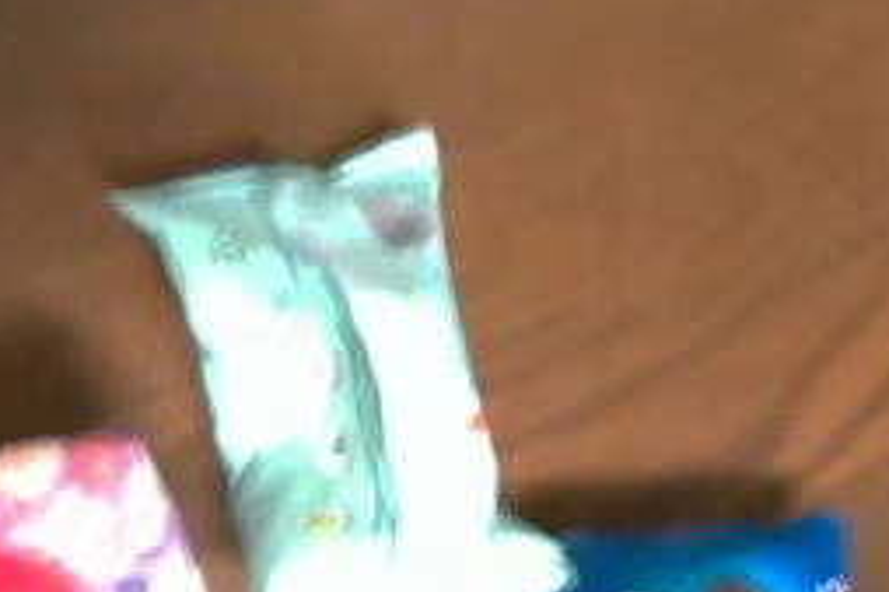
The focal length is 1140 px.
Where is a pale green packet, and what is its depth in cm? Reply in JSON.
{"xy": [306, 260], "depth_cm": 25.1}
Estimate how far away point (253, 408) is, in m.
0.24
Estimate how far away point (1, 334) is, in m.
0.25
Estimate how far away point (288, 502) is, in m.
0.23
